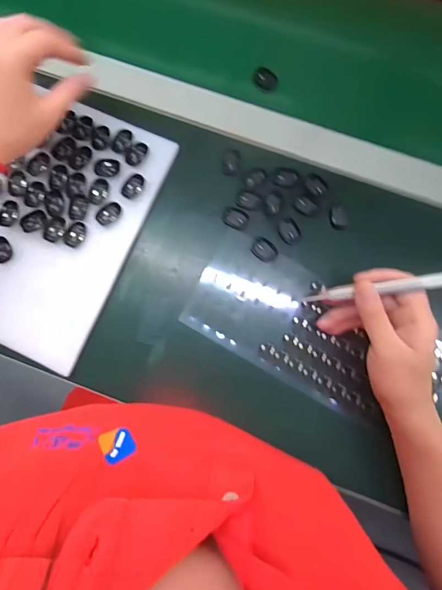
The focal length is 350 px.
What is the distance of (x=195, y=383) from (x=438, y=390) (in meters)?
0.240

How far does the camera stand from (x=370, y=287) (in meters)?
0.310

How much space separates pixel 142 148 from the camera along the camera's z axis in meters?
0.355

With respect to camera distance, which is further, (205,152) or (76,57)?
(205,152)

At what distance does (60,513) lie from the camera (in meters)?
0.173

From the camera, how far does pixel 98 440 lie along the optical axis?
0.810ft

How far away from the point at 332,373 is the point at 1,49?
399 millimetres

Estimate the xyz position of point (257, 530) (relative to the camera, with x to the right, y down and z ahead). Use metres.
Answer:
(0.020, 0.135, 0.223)

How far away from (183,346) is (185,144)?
213 mm

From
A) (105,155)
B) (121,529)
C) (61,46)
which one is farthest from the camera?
(105,155)

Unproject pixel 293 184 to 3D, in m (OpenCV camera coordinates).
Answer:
(0.077, -0.119, 0.375)

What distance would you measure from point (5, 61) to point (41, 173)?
0.122 metres

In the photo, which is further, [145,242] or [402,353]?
[145,242]

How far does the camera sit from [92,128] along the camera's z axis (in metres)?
0.353

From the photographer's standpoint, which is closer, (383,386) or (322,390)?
(383,386)

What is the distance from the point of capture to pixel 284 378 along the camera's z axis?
1.181 ft

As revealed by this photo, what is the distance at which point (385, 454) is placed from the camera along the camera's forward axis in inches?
14.18

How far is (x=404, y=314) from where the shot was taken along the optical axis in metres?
0.313

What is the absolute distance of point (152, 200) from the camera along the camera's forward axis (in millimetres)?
357

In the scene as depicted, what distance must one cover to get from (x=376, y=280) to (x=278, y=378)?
13.0 cm

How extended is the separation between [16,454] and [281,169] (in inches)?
13.40

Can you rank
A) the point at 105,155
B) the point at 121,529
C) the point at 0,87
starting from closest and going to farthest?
1. the point at 121,529
2. the point at 0,87
3. the point at 105,155

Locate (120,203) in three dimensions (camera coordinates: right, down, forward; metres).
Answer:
(-0.104, -0.095, 0.351)
